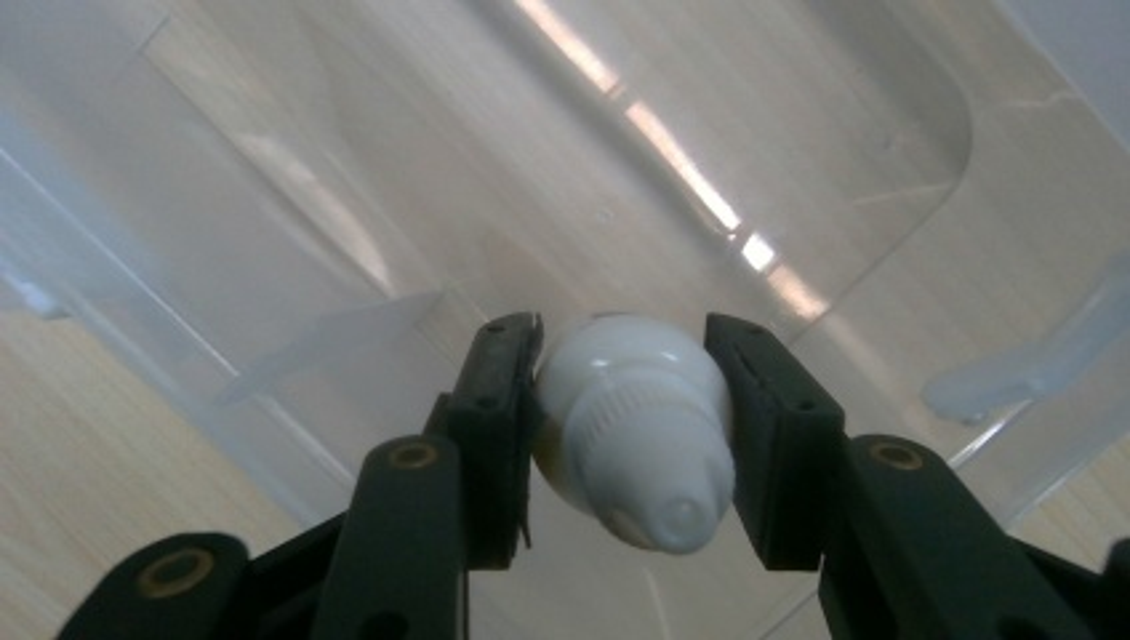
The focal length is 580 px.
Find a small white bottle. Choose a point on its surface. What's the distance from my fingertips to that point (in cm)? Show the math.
Where the fingertips would meet: at (609, 353), depth ≈ 11.2 cm
Small white bottle: at (632, 460), depth ≈ 7.0 cm
Ahead = object depth - fingertip depth = 7.0 - 11.2 = -4.2 cm
Right of the fingertips ≈ 0.0 cm
Down from the fingertips ≈ 1.0 cm
Distance = sqrt(ahead^2 + right^2 + down^2) = sqrt((-4.2)^2 + 0.0^2 + 1.0^2) = 4.3 cm
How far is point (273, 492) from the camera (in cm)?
20.6
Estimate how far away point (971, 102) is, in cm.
18.1
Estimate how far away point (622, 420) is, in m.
0.074
